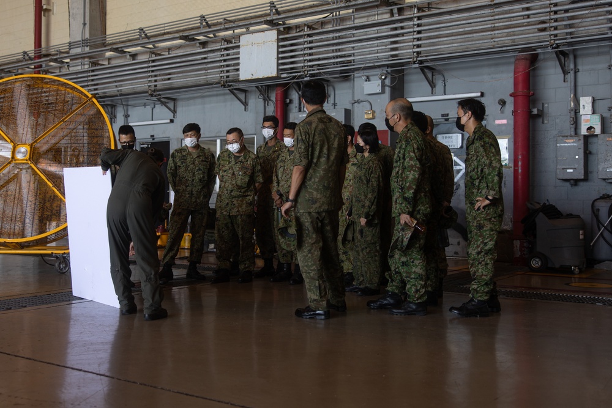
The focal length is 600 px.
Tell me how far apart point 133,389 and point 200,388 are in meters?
0.28

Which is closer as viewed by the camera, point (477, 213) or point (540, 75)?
point (477, 213)

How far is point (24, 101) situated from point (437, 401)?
5417 mm

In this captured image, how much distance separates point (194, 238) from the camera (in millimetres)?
6074

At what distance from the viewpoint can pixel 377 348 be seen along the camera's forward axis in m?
3.28

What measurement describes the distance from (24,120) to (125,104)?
5830 mm

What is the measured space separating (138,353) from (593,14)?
6.59m

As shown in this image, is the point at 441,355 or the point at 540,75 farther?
the point at 540,75

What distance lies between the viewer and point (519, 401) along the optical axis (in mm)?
2451

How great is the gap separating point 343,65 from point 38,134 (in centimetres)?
426

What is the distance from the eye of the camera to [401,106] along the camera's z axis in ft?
14.1

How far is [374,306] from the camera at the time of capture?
14.5 feet

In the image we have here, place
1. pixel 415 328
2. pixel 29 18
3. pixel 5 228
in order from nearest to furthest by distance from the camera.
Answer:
pixel 415 328 → pixel 5 228 → pixel 29 18

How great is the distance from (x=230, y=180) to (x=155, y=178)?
1.74 meters

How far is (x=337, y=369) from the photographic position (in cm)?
289

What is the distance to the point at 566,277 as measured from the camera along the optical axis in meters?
6.62

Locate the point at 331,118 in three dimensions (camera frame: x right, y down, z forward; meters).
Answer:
(0.18, -0.59, 4.15)

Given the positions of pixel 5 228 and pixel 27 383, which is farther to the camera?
pixel 5 228

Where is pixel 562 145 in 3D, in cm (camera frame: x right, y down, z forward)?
(321, -73, 748)

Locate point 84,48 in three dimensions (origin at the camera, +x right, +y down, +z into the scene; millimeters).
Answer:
(-4337, -3051, 11719)

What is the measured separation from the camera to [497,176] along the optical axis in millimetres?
4062

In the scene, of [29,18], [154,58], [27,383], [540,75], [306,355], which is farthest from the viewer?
[29,18]

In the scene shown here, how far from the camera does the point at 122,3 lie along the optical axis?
11766mm
